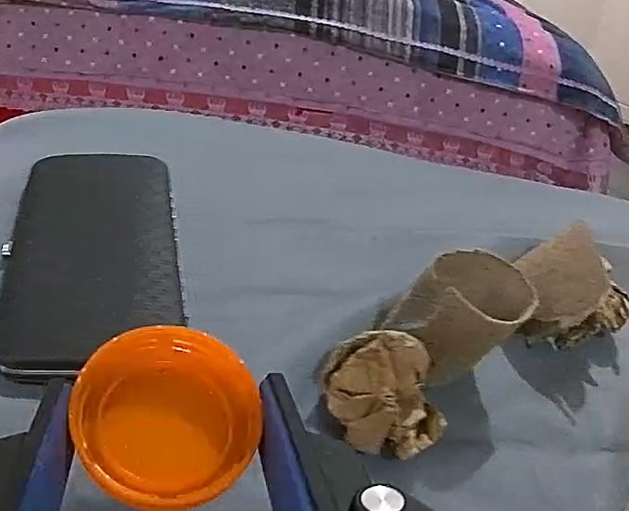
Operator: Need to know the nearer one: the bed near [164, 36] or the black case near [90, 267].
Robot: Closer: the black case
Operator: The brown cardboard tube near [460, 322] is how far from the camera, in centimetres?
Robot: Approximately 21.9 centimetres.
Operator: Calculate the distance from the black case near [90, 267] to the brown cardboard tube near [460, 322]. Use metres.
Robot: My estimate is 0.160 metres.
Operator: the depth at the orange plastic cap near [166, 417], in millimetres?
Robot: That's 114 millimetres.
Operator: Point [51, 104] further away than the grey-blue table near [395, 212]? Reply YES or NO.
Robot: YES
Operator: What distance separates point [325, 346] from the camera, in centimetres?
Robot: Roughly 24.9 centimetres.
